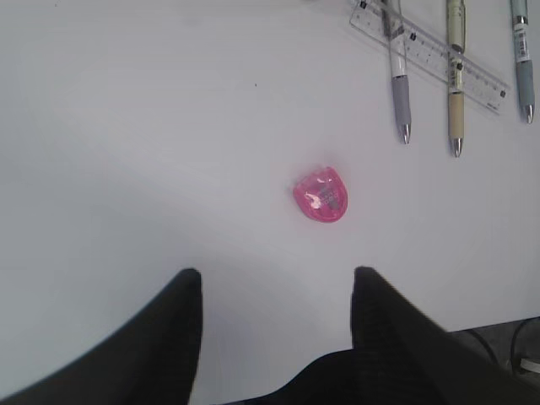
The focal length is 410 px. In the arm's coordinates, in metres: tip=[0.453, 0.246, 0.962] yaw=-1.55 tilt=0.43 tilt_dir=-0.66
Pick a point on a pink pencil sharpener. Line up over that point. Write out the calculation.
Pink pencil sharpener: pixel (321, 195)
Going straight down, the gripper lands at: (201, 221)
Error right in the image ≈ 0.089 m
Error up in the image ≈ 0.020 m
Image right, in the arm's axes = (cos(yaw), sin(yaw)) = (cos(-1.55), sin(-1.55)) = (0.021, -1.000)
Image up, in the arm's axes = (-sin(yaw), cos(yaw)) = (1.000, 0.021)
Move = error right × image right + error up × image up = 0.089 × (0.021, -1.000) + 0.020 × (1.000, 0.021) = (0.022, -0.089) m
Target = tip + move = (0.453, 0.246) + (0.022, -0.089) = (0.475, 0.157) m
Distance to move = √(0.022² + (-0.089)²) = 0.092 m
Lined up before the move (within 0.02 m)? 0.092 ≥ 0.02, so no
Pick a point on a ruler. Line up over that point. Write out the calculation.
Ruler: pixel (430, 51)
Going straight down, the gripper lands at: (201, 221)
Error right in the image ≈ 0.193 m
Error up in the image ≈ 0.140 m
Image right, in the arm's axes = (cos(yaw), sin(yaw)) = (cos(-1.55), sin(-1.55)) = (0.021, -1.000)
Image up, in the arm's axes = (-sin(yaw), cos(yaw)) = (1.000, 0.021)
Move = error right × image right + error up × image up = 0.193 × (0.021, -1.000) + 0.140 × (1.000, 0.021) = (0.144, -0.190) m
Target = tip + move = (0.453, 0.246) + (0.144, -0.190) = (0.597, 0.056) m
Distance to move = √(0.144² + (-0.190)²) = 0.238 m
Lined up before the move (within 0.02 m)? 0.238 ≥ 0.02, so no
